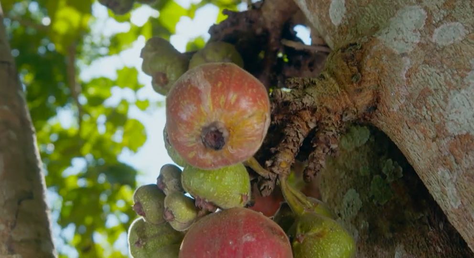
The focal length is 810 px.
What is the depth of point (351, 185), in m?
0.37
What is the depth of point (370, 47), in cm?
31.0
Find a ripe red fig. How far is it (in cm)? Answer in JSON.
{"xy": [217, 115], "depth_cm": 28.8}
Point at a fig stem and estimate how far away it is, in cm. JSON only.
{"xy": [295, 198], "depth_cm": 33.0}
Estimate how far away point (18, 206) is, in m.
0.37
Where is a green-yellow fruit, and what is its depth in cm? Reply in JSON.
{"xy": [219, 185], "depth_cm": 30.2}
